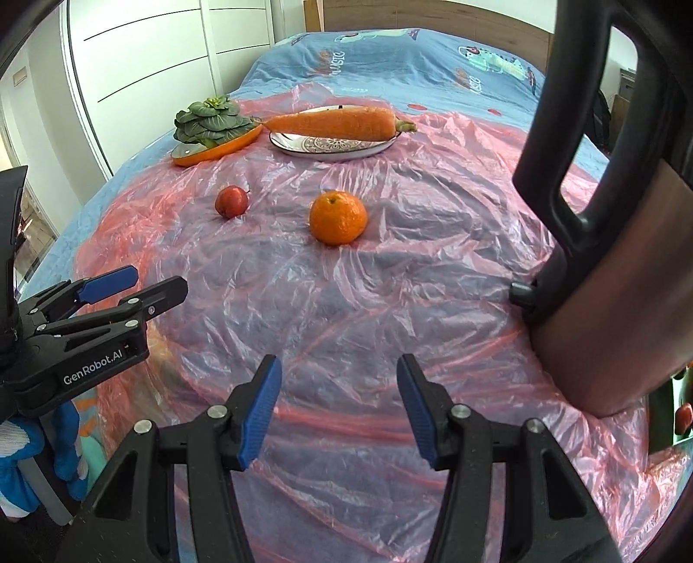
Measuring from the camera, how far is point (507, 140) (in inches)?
13.17

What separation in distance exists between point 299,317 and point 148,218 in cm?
23.3

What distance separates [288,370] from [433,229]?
15.2cm

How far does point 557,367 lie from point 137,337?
0.792ft

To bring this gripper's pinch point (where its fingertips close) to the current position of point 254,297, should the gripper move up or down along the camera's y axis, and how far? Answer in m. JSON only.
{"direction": "up", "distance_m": 0.032}

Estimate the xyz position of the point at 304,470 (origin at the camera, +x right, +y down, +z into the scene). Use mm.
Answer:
(-17, 92, 113)

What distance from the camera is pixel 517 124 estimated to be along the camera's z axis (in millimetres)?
440

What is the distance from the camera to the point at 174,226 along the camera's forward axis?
23.8 centimetres

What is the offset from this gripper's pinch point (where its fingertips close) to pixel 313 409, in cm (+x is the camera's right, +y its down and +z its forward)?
(-1.5, 2.7, 0.4)

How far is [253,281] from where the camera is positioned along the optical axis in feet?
0.62

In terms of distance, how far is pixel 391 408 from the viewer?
0.428ft

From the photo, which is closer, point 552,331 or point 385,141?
point 552,331

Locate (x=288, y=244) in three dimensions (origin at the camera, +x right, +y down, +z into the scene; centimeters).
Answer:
(-4.0, -3.7, 20.9)

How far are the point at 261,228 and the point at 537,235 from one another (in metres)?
0.25

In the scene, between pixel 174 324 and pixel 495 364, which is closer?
pixel 495 364

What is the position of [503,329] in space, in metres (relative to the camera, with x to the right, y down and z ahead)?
(0.110, 0.026, 0.151)

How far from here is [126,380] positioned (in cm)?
14.2

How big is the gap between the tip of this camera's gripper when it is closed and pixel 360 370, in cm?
2.1

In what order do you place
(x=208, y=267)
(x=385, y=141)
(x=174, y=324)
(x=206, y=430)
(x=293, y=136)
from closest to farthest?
(x=206, y=430)
(x=174, y=324)
(x=208, y=267)
(x=385, y=141)
(x=293, y=136)

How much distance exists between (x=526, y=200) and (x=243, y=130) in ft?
1.42

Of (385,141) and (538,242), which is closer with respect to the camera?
(538,242)

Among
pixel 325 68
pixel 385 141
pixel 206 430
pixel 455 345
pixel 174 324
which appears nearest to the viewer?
pixel 206 430

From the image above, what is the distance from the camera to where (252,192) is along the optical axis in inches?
10.15

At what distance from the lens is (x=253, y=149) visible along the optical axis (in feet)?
1.07

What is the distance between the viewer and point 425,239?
19.7 centimetres

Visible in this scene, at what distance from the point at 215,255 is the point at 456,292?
0.628 feet

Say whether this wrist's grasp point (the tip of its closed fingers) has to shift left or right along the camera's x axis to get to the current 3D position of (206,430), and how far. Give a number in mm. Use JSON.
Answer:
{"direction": "left", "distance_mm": 41}
